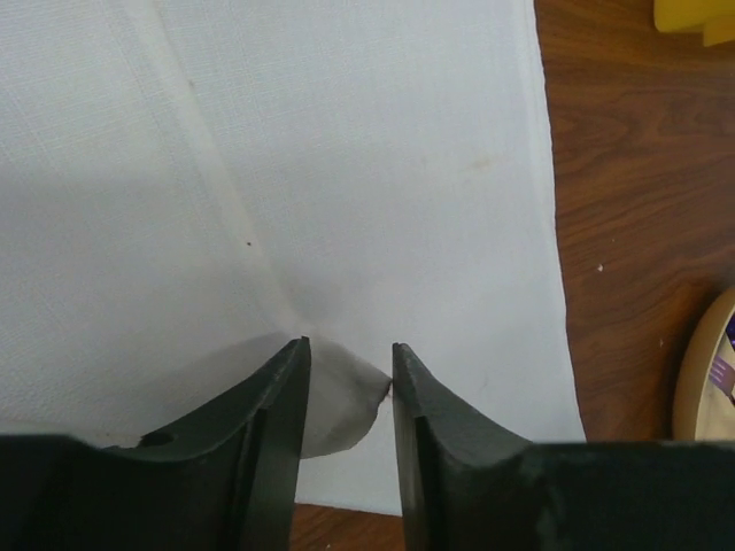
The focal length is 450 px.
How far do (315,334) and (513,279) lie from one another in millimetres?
115

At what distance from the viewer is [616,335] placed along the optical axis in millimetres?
307

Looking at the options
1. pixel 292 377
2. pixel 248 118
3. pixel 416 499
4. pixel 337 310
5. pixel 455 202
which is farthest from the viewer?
pixel 455 202

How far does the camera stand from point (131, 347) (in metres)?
0.137

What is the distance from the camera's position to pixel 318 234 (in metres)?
0.167

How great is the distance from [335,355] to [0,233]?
0.112 metres

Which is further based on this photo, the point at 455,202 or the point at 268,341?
the point at 455,202

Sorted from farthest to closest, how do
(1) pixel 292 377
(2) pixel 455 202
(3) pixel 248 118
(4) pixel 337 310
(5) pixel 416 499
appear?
(2) pixel 455 202 → (4) pixel 337 310 → (3) pixel 248 118 → (1) pixel 292 377 → (5) pixel 416 499

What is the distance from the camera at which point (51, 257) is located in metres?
0.122

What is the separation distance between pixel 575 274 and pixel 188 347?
22.0cm

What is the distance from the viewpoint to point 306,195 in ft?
0.532

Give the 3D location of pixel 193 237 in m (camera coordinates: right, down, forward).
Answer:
(-0.058, -0.013, 0.142)

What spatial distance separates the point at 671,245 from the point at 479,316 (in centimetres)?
20.9

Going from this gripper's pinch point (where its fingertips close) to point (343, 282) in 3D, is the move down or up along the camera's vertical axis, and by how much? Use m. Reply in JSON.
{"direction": "up", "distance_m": 0.023}

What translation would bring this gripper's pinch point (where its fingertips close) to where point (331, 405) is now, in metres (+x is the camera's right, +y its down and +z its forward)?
(-0.009, 0.027, 0.032)

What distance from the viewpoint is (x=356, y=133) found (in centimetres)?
17.0

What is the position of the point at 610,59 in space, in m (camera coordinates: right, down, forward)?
(0.136, -0.127, 0.256)

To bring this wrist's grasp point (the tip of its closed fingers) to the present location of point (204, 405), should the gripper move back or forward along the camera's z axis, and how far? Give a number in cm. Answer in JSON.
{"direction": "back", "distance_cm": 5.7}

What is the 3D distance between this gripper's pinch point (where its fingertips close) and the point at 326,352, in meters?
0.031

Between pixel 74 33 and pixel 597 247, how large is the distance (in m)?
0.274

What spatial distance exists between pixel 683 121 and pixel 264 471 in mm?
367

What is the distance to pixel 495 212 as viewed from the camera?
21.9 cm

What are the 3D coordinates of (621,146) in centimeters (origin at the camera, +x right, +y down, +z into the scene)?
(15.4, -8.3, 27.6)

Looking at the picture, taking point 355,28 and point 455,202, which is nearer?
point 355,28

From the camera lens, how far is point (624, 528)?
0.096ft

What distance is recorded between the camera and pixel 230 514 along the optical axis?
69 mm
